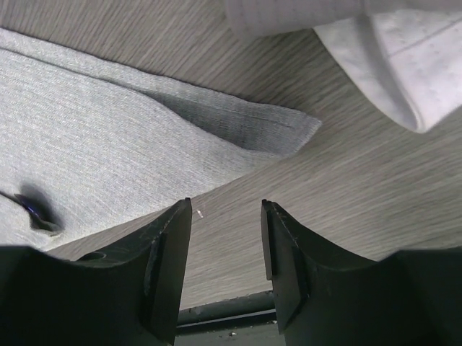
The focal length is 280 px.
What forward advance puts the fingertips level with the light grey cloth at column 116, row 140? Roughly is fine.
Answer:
7 cm
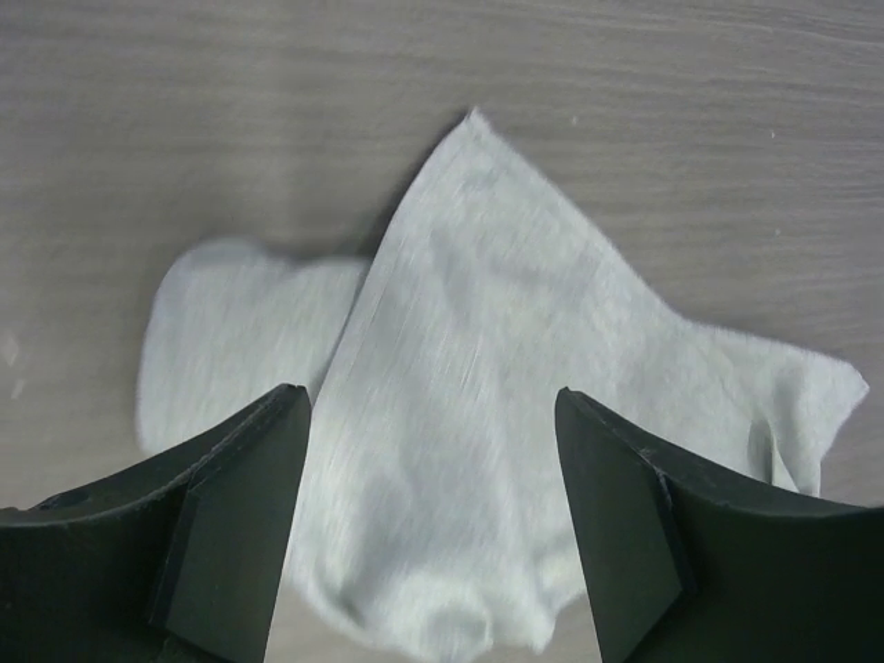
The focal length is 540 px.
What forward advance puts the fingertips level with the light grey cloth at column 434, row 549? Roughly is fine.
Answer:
2 cm
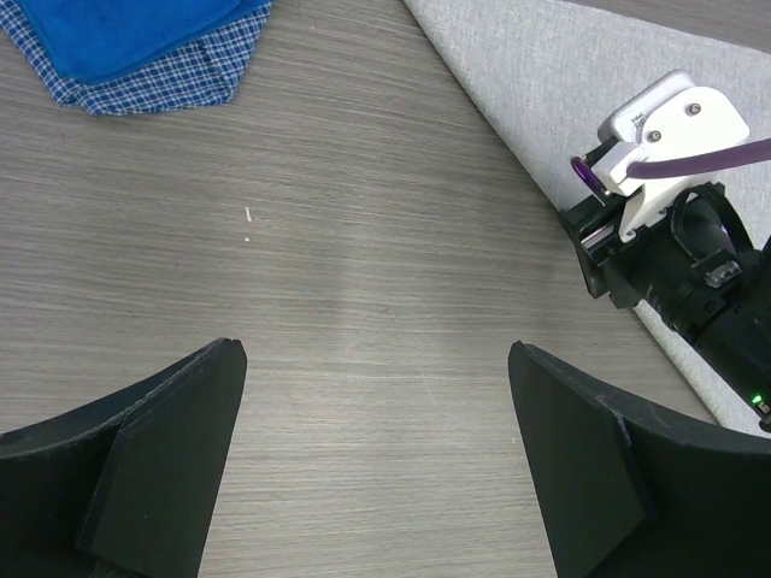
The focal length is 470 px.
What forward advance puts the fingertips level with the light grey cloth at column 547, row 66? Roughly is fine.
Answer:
31 cm
